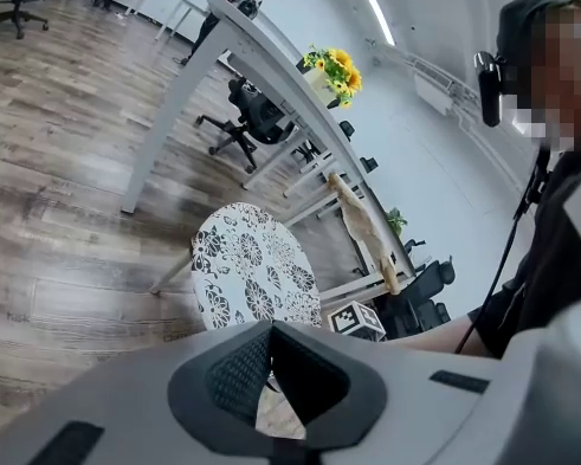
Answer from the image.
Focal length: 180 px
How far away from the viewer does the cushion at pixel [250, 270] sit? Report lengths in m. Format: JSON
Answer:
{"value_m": 0.39}
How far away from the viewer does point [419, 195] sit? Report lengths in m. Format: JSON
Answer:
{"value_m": 2.78}
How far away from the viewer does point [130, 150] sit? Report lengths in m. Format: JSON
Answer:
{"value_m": 0.67}
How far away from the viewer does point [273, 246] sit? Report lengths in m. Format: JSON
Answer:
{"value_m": 0.51}
